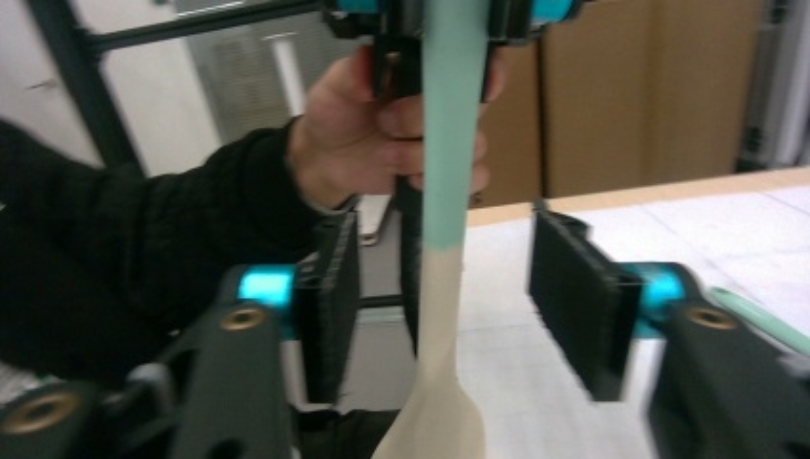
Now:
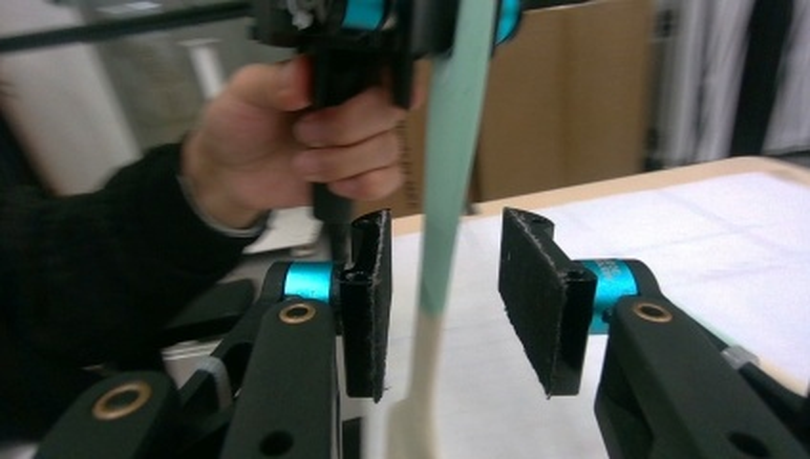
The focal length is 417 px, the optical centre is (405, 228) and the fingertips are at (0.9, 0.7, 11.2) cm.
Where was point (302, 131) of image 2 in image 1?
[383, 121]
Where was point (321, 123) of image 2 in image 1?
[398, 114]
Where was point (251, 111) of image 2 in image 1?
[337, 100]
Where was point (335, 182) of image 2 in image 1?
[413, 175]
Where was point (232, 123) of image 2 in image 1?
[323, 110]
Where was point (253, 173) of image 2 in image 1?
[342, 157]
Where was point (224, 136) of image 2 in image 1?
[317, 122]
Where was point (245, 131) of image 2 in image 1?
[333, 118]
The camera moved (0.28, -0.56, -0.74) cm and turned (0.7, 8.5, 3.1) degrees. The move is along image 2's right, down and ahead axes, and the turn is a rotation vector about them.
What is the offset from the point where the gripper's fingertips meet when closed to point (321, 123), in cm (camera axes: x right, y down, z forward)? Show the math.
Same point in image 1: (398, 114)
Lens distortion: small
With the camera's turn undone = (398, 114) rotated by (-0.7, -8.5, -3.1) degrees = (330, 120)
Shift in x = 330 − 321 = 9 px, too small to triangulate
Depth ≈ 17.3 cm
Right of the camera = (x − centre x) × depth ÷ focal length = (321 − 405) × 17.3 ÷ 417 = -3.5 cm
Down from the camera = (y − centre y) × depth ÷ focal length = (123 − 228) × 17.3 ÷ 417 = -4.4 cm
Offset = (right, down, depth) − fingertips = (-3.5, -4.4, 17.3) − (0.9, 0.7, 11.2) = (-4.4, -5.1, 6.1) cm
Between the fingers? no
